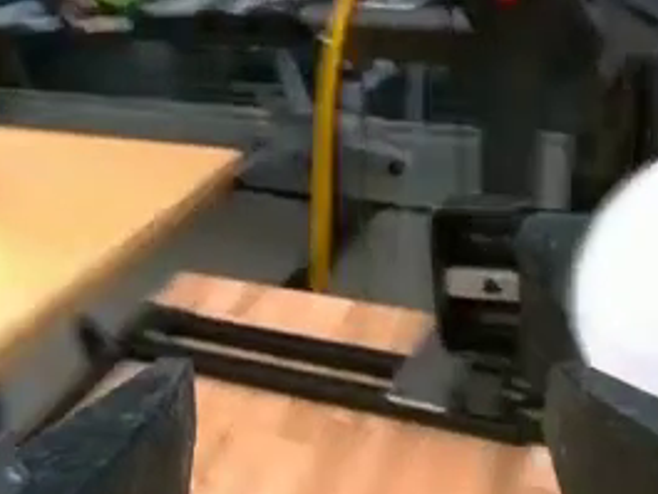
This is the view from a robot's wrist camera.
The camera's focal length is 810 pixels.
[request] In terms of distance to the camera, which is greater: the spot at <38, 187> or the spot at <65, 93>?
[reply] spot at <65, 93>
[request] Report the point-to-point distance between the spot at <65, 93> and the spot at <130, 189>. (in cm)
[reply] 272
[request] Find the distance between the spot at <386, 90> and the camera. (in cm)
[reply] 312
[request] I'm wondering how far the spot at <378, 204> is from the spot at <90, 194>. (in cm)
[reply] 196
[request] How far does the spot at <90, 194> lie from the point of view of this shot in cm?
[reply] 106
